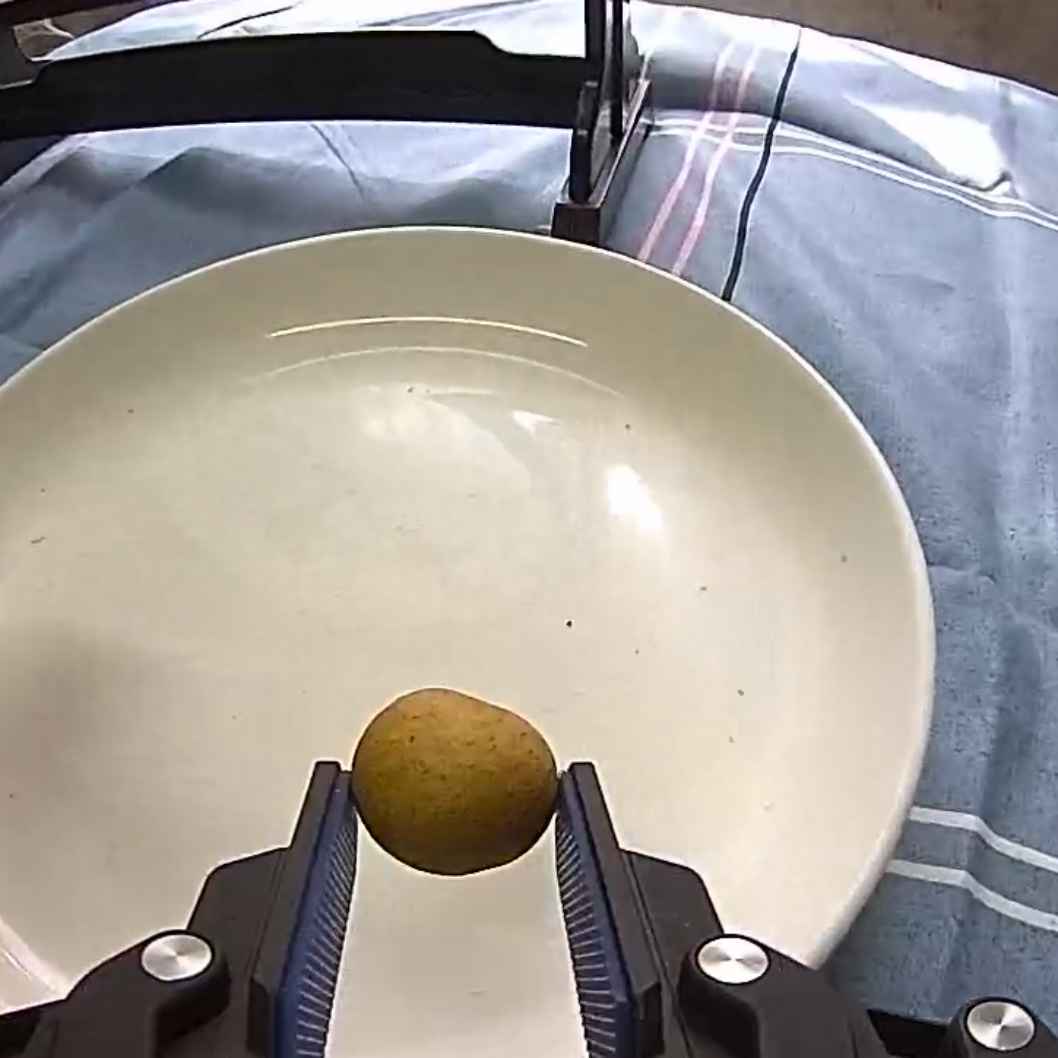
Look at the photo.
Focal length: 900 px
Please state whether the small yellow-brown fruit at (455, 776) is down or up from the plate at (392, 443) in the image frame.
Answer: down
Would the small yellow-brown fruit at (455, 776) be narrow enough for fingers opened to 1 centimeter? Write 1 for yes and 0 for no.
Answer: 0
Which way does the plate at (392, 443) need to move relative to the camera to reach the small yellow-brown fruit at (455, 776), farther or closer?
Answer: closer
